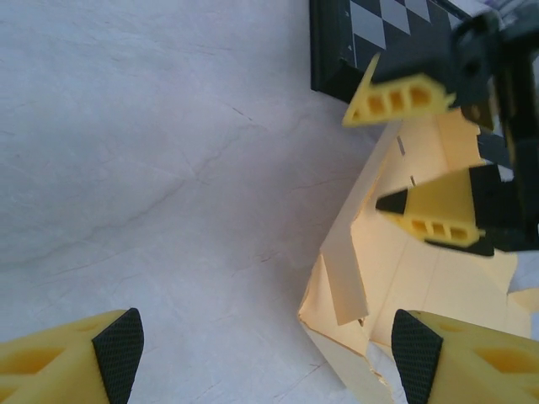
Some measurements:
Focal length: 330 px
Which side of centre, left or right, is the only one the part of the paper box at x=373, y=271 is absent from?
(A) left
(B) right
A
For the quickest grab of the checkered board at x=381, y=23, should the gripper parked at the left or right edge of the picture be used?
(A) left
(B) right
B
